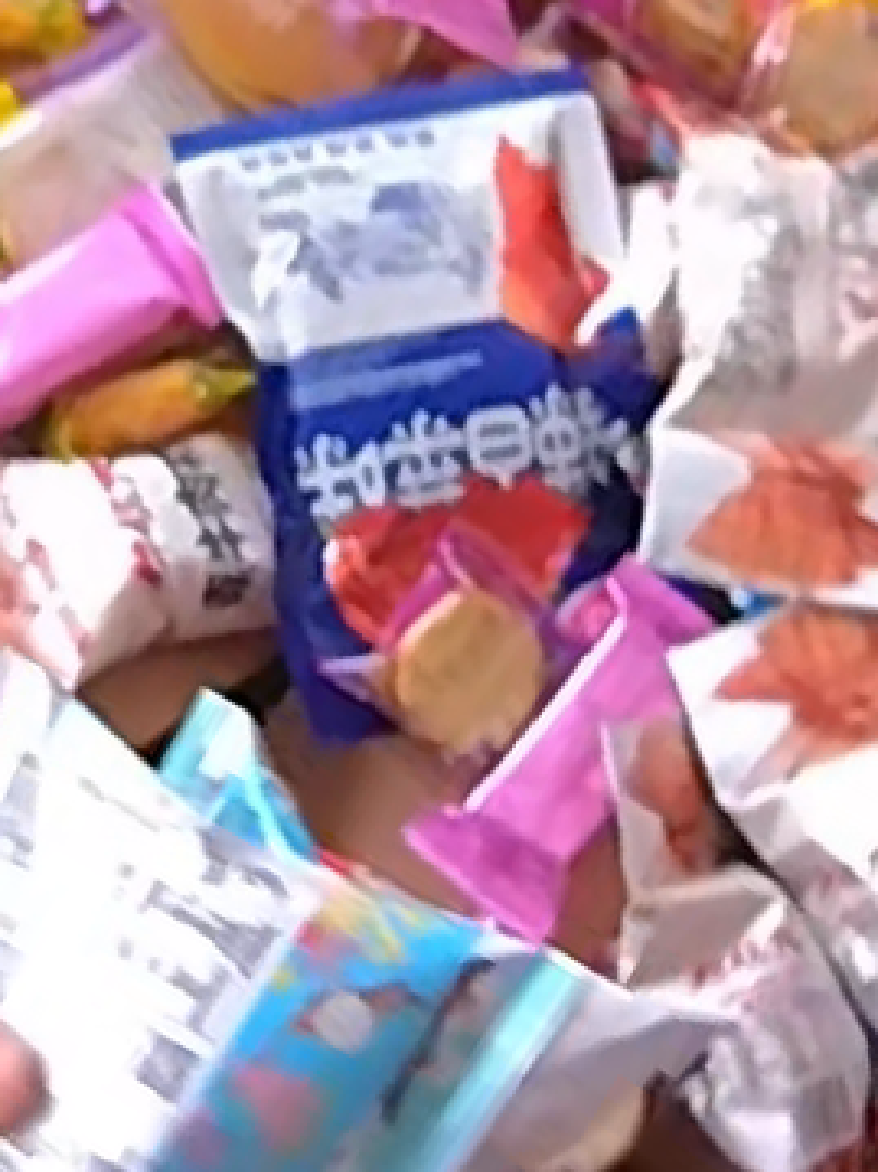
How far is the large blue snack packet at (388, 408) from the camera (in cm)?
53.6
